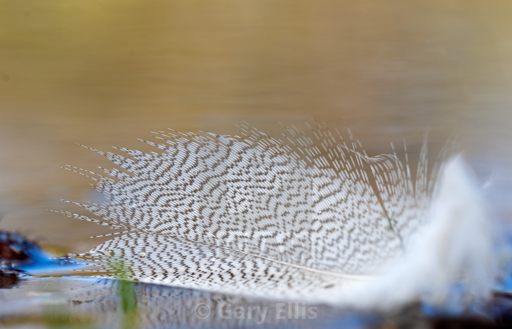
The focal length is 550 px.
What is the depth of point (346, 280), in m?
0.081
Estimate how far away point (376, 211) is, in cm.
8.5
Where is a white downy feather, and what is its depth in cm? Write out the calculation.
Location: (291, 220)
Opposite edges: (67, 214), (488, 235)
Apparent size = sqrt((488 - 67)^2 + (235 - 214)^2) = 422 px
Actual size ≈ 7.0 cm
Depth = focal length * actual size / apparent size = 550 * 7.0 / 422 = 9.1 cm
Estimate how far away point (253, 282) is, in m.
0.086
